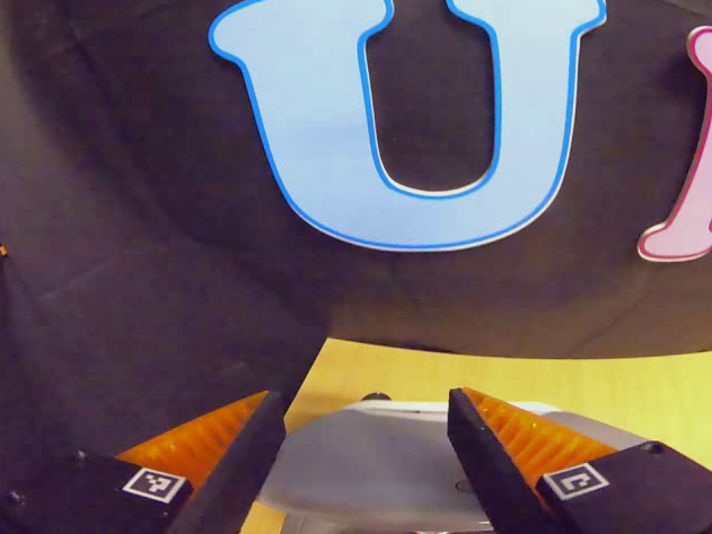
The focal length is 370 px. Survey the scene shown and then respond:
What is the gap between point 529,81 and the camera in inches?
8.95

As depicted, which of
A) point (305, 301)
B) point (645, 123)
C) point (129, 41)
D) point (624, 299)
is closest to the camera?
point (645, 123)

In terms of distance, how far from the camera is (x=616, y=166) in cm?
25.7

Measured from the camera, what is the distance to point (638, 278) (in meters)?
0.349

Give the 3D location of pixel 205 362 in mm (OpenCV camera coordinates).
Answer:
(-311, 232, 685)

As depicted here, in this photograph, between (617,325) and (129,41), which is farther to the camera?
(617,325)

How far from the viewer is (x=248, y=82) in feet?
0.924

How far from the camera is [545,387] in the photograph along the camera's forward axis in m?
0.536

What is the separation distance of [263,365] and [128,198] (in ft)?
1.574

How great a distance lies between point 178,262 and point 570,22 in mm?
614

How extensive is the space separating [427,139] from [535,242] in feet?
0.561

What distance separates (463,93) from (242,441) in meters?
0.298

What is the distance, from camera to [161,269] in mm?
547

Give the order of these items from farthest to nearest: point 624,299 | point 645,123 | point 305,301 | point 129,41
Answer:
point 305,301, point 624,299, point 129,41, point 645,123

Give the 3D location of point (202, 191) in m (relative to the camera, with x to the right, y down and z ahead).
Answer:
(-0.191, -0.103, 0.411)

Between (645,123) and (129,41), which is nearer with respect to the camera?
(645,123)

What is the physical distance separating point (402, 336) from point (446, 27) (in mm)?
480

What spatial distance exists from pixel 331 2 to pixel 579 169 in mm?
272

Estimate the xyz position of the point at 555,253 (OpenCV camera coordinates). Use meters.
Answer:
(0.219, -0.013, 0.353)

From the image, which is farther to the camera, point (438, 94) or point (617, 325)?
point (617, 325)

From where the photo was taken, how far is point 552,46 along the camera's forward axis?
0.199m

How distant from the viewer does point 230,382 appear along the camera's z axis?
2.455ft

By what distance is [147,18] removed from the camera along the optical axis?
237 millimetres
